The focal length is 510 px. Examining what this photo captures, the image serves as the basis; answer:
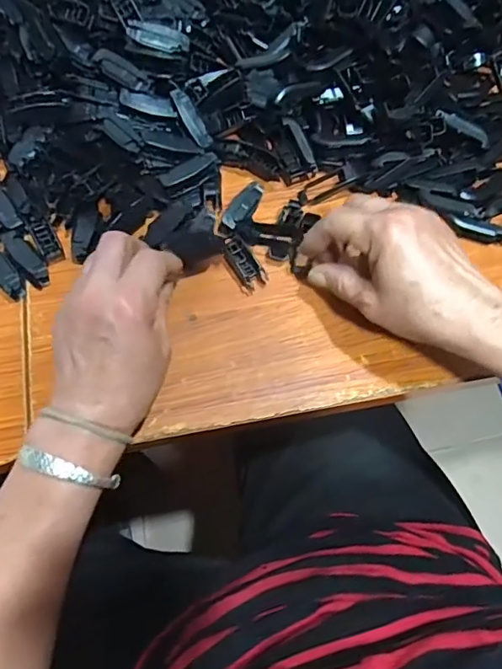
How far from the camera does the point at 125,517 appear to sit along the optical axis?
0.884 m

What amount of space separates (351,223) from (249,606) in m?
0.263

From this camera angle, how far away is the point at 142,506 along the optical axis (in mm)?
883

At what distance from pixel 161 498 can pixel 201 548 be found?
0.108 m

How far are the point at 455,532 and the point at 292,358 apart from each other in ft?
0.670

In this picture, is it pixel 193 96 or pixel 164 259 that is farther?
pixel 193 96

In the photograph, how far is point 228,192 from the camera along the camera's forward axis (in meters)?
0.428

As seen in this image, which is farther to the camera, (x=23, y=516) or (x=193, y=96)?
(x=193, y=96)

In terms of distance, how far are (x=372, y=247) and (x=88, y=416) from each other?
20.0cm

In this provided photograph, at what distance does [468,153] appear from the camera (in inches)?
16.95

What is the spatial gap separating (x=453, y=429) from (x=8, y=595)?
0.796 meters

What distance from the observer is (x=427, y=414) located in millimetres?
903

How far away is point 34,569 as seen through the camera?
11.16 inches

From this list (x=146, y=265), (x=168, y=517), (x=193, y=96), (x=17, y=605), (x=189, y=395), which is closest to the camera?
(x=17, y=605)

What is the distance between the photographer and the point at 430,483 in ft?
1.511

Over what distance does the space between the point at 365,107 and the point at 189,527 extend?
722 mm

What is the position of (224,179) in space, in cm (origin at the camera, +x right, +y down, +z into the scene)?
(-2.2, -13.1, 43.4)

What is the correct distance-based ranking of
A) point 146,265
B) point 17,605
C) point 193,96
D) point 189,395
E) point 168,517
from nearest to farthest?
point 17,605 → point 146,265 → point 189,395 → point 193,96 → point 168,517

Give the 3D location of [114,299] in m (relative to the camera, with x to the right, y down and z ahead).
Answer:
(-0.081, -0.021, 0.304)

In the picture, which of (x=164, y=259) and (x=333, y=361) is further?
(x=333, y=361)

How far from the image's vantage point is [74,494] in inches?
11.63

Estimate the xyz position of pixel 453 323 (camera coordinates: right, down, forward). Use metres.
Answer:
(0.119, -0.007, 0.301)

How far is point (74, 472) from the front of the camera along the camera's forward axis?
29.4 cm
